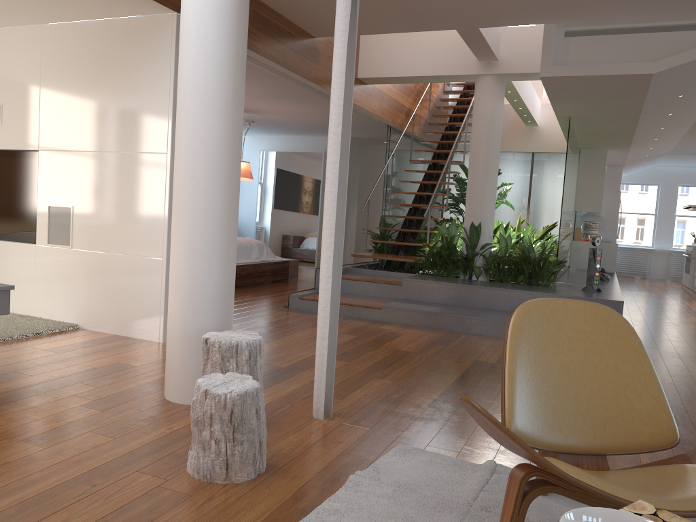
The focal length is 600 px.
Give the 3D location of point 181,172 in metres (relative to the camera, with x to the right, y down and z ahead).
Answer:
(-0.81, -0.43, 2.92)

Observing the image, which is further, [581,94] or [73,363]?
[581,94]

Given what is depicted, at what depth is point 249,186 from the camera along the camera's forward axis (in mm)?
11395

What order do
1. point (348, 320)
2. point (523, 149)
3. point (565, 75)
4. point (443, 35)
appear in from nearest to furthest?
point (565, 75) < point (348, 320) < point (443, 35) < point (523, 149)

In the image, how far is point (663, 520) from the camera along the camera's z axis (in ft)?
3.23

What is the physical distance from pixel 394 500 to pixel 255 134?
963cm

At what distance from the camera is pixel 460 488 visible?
7.29 feet

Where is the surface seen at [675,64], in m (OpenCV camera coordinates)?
(2.59, -1.55, 4.76)

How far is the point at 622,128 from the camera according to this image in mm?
7404

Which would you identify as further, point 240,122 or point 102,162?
point 102,162

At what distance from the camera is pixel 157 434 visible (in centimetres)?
256

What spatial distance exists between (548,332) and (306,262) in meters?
8.91

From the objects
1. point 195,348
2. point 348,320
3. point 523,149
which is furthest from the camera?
point 523,149

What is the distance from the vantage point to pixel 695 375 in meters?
4.32

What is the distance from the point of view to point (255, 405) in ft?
7.23

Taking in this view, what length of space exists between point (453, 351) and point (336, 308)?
195 cm

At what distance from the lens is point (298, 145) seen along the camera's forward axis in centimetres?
1095

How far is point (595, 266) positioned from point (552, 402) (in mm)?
4569

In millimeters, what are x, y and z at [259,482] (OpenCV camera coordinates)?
(-318, 799, 2176)

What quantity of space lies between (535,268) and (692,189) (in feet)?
30.8

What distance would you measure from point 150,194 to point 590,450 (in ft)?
11.0

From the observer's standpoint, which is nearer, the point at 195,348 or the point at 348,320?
the point at 195,348

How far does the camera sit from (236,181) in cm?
301
